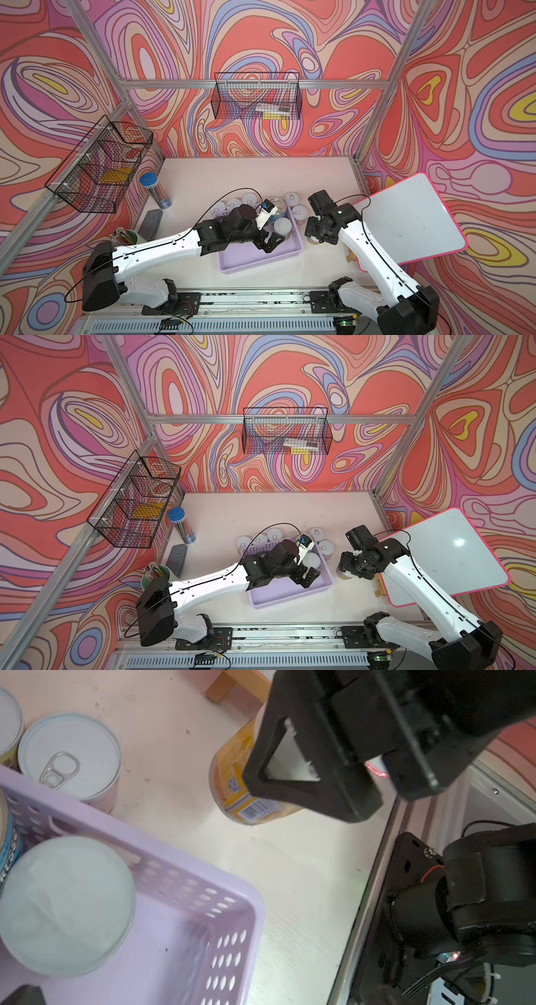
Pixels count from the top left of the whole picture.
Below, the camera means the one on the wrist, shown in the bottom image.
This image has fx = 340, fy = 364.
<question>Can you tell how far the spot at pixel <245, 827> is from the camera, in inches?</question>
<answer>13.8in.</answer>
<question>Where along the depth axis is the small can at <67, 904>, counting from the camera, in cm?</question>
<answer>17.8cm.</answer>
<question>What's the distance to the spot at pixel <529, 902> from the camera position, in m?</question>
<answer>0.270m.</answer>
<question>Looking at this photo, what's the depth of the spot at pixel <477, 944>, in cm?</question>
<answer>29.8cm.</answer>
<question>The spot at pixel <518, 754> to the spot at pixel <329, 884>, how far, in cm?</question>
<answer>38.1cm.</answer>
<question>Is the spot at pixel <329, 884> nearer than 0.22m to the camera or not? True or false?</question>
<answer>False.</answer>
